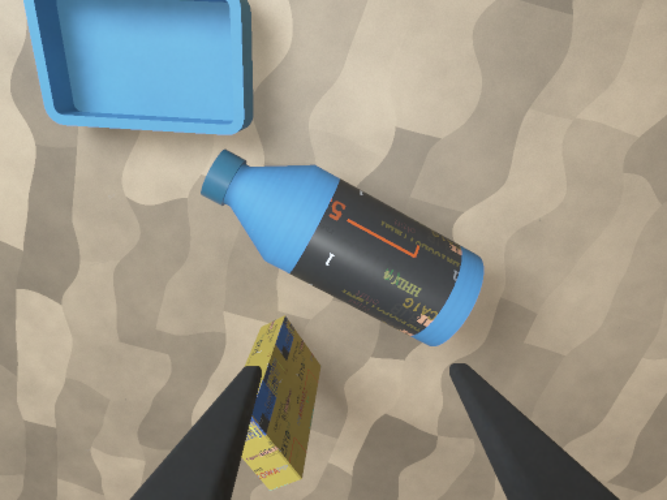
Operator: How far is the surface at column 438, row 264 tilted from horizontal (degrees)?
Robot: around 46 degrees
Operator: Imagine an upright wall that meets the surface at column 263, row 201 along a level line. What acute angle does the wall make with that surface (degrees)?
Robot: around 55 degrees
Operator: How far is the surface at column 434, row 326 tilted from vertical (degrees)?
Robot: around 76 degrees
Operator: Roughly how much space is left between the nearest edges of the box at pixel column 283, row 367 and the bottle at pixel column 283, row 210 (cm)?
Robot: around 5.2 cm
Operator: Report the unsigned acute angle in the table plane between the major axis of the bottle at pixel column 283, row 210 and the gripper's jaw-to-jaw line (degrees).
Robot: around 29 degrees
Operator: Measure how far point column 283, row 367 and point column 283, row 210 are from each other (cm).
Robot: around 11.1 cm
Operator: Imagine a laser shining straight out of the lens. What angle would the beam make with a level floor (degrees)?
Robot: around 67 degrees
